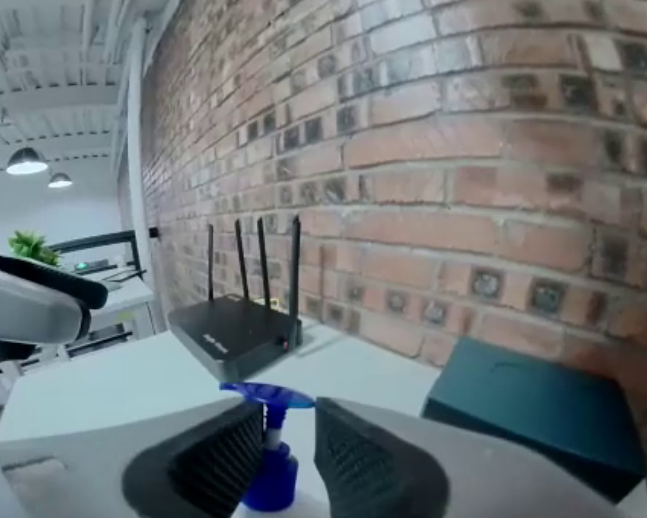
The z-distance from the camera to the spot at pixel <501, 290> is 26 cm.
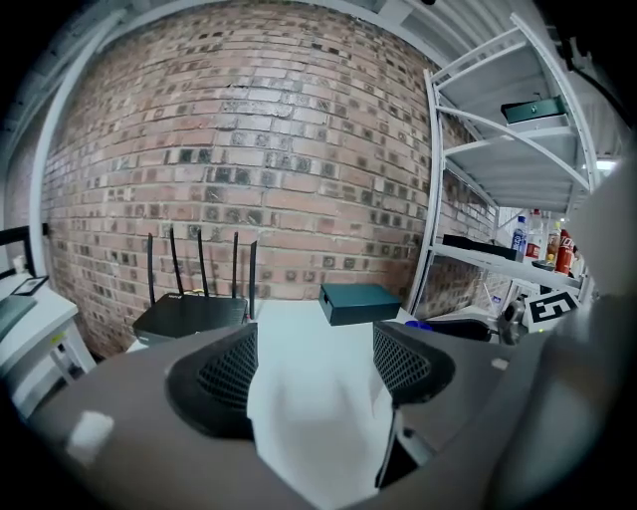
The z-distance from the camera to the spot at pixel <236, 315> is 31 cm.
